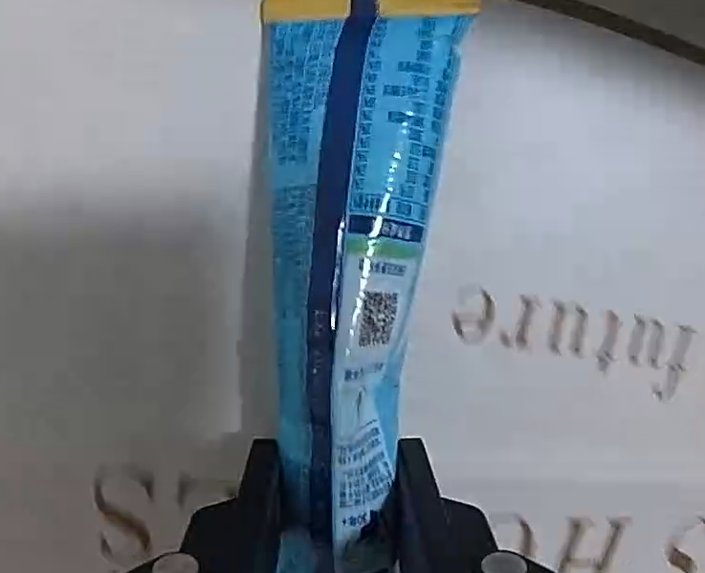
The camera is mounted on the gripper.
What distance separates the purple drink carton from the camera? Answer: not in this picture
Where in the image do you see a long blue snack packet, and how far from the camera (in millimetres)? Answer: x=363, y=264, 100 mm
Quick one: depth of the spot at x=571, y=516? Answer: 130 mm
